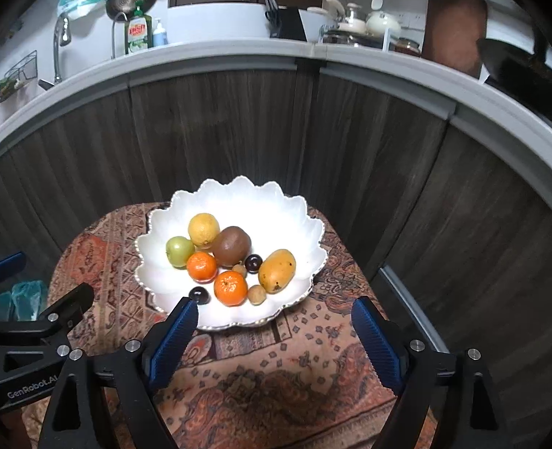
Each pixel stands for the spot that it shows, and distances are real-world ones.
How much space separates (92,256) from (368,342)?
0.48 m

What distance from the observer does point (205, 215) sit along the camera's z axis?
0.35 m

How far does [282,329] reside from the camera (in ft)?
0.92

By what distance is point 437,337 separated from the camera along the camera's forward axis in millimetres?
307

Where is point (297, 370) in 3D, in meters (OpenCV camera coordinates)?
(0.028, 0.182, 0.240)

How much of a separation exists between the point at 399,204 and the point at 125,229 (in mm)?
538

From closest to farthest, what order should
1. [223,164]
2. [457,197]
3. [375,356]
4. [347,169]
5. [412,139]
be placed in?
1. [375,356]
2. [457,197]
3. [412,139]
4. [347,169]
5. [223,164]

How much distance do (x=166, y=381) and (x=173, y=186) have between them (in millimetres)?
568

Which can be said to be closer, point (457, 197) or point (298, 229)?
point (457, 197)

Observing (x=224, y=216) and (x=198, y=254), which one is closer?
(x=198, y=254)

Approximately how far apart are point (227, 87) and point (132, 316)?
498mm

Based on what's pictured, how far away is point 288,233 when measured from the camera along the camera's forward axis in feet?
1.24

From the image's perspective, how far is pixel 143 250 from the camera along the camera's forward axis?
29.2 cm

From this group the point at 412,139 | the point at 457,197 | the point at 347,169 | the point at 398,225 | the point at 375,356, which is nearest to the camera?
the point at 375,356

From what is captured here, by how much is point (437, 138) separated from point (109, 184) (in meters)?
0.70

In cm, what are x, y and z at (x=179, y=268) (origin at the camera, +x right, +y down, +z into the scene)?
(-15.5, 6.9, 33.1)

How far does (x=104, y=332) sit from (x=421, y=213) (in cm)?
54.3

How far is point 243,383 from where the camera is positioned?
224mm

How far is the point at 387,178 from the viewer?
0.37 metres

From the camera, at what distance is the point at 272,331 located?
27.8 cm

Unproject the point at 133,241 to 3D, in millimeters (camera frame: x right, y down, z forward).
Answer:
(-277, 30, 374)

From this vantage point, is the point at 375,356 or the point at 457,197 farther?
the point at 457,197

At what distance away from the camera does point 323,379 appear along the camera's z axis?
22.9cm
